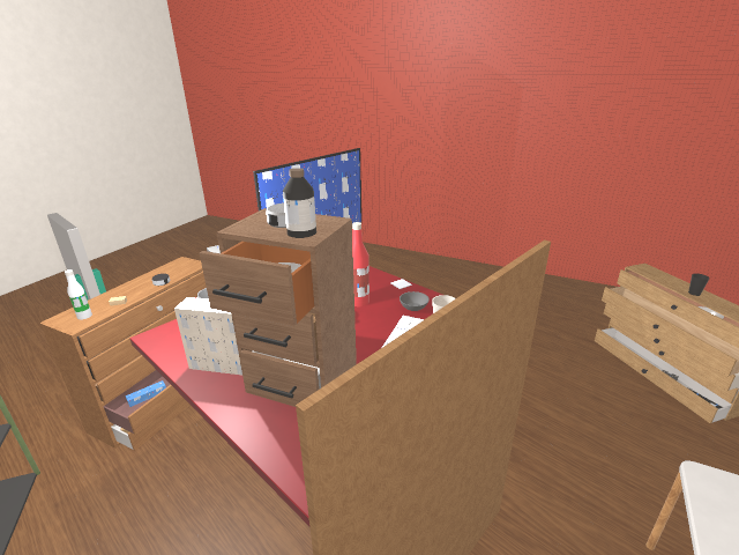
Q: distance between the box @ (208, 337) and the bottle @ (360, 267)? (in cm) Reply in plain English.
A straight line from the box @ (208, 337) to the bottle @ (360, 267) would be 54.7 centimeters long.
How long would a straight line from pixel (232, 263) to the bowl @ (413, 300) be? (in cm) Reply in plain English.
Pixel (232, 263) and the bowl @ (413, 300) are 83.3 centimeters apart.
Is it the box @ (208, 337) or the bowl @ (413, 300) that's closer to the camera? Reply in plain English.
Looking at the box @ (208, 337) and the bowl @ (413, 300), the camera sits closer to the box.
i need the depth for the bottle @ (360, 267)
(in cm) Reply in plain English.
The depth at the bottle @ (360, 267) is 147.1 centimeters.
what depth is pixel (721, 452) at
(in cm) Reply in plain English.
Relative to the camera, pixel (721, 452) sits at a depth of 207.4 centimeters.
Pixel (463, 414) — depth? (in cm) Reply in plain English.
The estimated depth of pixel (463, 414) from the camera is 116.7 centimeters.
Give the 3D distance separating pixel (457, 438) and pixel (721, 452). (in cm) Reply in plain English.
Taking depth into account, pixel (457, 438) and pixel (721, 452) are 175.3 centimeters apart.
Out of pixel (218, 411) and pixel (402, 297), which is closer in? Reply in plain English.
Of the two, pixel (218, 411) and pixel (402, 297), the one nearest the camera is pixel (218, 411).
